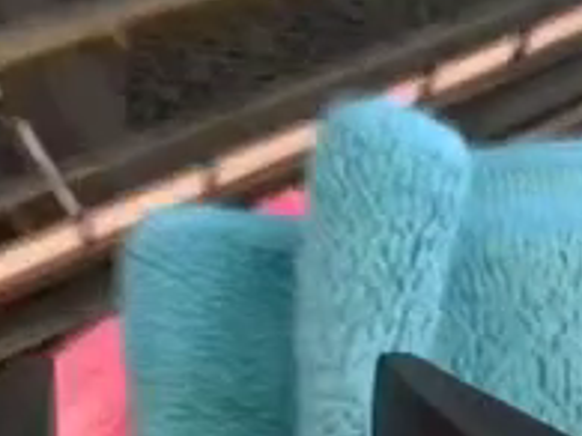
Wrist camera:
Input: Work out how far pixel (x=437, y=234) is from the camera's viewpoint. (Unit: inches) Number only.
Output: 6.3
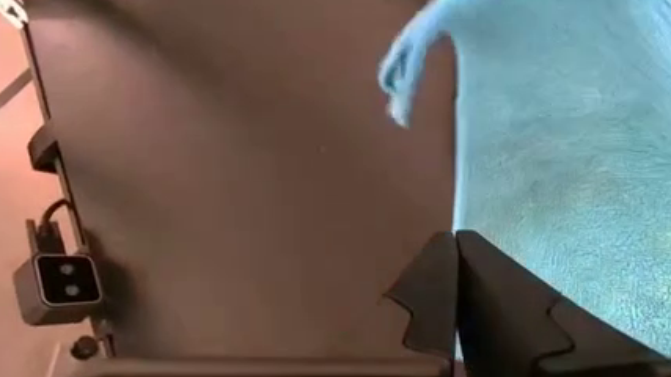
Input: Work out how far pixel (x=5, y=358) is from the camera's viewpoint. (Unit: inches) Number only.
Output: 73.4
